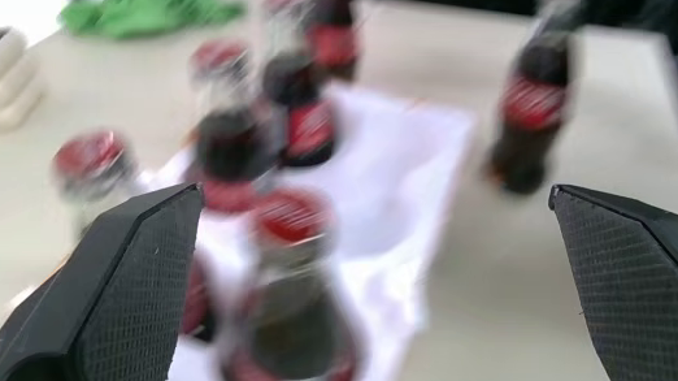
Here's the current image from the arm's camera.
The length of the coke bottle at <537, 91> is what, in centimetres? A rough figure will do. Just the number.
=> 16
Judging by the image, how wide do you think the coke bottle at <537, 91> is, in centimetres? A rough figure will do. Just the number.
=> 5
What's the depth to the coke bottle at <537, 91>, in centimetres? A rough figure will do. Just the number.
=> 39
